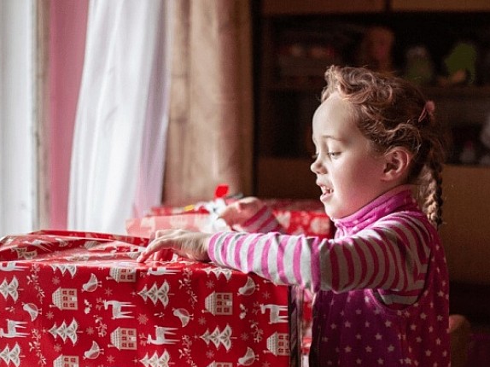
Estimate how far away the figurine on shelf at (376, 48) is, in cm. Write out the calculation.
Edges: (377, 25), (377, 71)
True size ≈ 15.6 cm
Size in pixels = 71 − 25 = 46 px
Focal length ≈ 780 px
Depth = focal length × true size / size in pixels = 780 × 15.6 / 46 = 264.5 cm
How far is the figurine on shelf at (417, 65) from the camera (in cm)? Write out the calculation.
Edges: (419, 44), (419, 85)
True size ≈ 14.2 cm
Size in pixels = 85 − 44 = 41 px
Depth = focal length × true size / size in pixels = 780 × 14.2 / 41 = 270.1 cm
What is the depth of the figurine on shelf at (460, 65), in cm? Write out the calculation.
Edges: (461, 40), (460, 84)
True size ≈ 15.0 cm
Size in pixels = √((461 − 460)² + (84 − 40)²) = 44 px
Depth = focal length × true size / size in pixels = 780 × 15.0 / 44 = 265.9 cm
